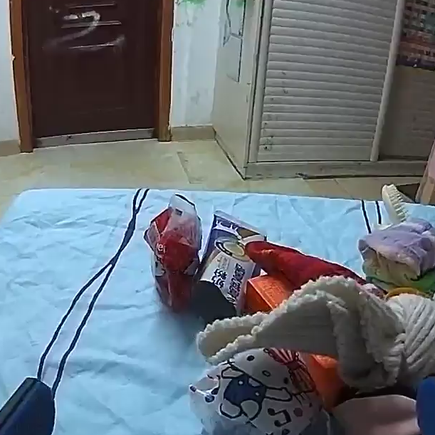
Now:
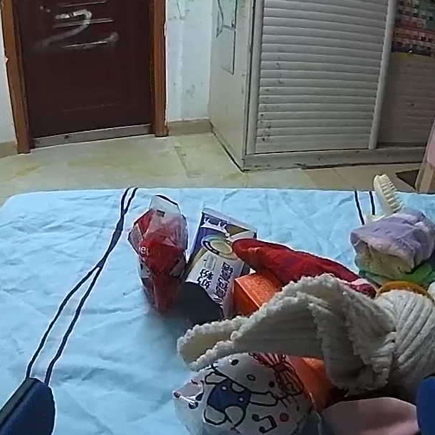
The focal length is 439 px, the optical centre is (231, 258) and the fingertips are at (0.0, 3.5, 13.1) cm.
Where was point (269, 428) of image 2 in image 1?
[284, 422]
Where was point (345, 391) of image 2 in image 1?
[356, 389]
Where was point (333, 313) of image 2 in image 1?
[349, 312]
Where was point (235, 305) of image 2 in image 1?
[246, 305]
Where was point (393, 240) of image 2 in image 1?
[401, 247]
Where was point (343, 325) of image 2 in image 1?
[358, 324]
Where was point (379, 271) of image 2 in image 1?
[386, 278]
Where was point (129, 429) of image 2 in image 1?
[145, 422]
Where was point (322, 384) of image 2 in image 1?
[332, 383]
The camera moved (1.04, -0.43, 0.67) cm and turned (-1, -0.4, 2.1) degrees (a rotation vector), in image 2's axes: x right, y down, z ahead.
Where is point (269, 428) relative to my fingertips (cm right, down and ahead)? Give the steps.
Same point in image 1: (284, 422)
Lens distortion: large, but it mostly cancels out here
With the camera's turn undone = (284, 422) rotated by (1, 0.4, -2.1) degrees = (293, 411)
Shift in x = 293 - 269 = 24 px
Pixels from centre = 293 - 231 = 62 px
Depth = (focal length * move right - pixels from centre * move ahead) / shift = (439 * 1.04 - 62 * 0.67) / 24 = (456.56 - 41.54) / 24 = 415.02 / 24 = 17.3 cm
Right of the camera: about 1.6 cm
Down from the camera: about 7.1 cm
Offset = (right, down, depth) - fingertips = (1.6, 7.1, 17.3) - (0.0, 3.5, 13.1) = (1.6, 3.6, 4.2) cm
Between the fingers? no
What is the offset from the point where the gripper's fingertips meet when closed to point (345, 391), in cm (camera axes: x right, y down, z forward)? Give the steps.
Same point in image 1: (356, 389)
Lens distortion: too large to triangulate
Depth: about 18.9 cm
Right of the camera: about 5.2 cm
Down from the camera: about 6.1 cm
Offset = (right, down, depth) - fingertips = (5.2, 6.1, 18.9) - (0.0, 3.5, 13.1) = (5.2, 2.6, 5.8) cm
Between the fingers? no
